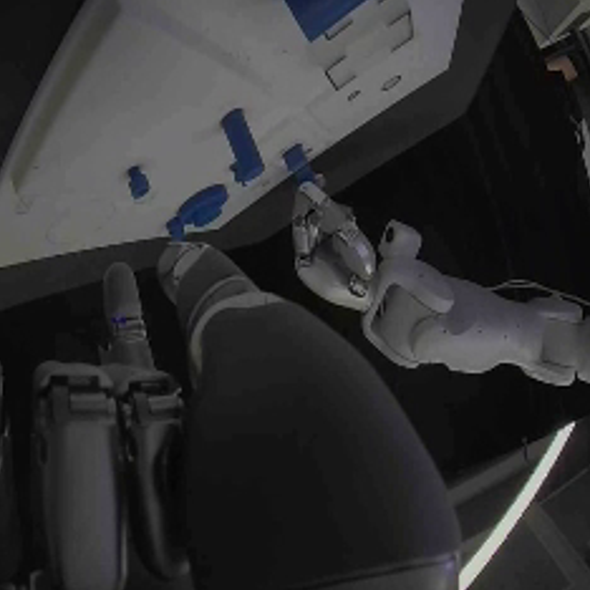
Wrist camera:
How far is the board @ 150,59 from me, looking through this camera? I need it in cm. roughly 12.8 cm
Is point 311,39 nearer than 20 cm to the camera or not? yes
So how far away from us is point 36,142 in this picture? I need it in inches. roughly 4.9 in
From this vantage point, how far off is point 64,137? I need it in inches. roughly 5.1 in
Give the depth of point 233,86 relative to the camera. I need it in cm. roughly 18.9 cm
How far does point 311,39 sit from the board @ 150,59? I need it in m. roughly 0.074 m
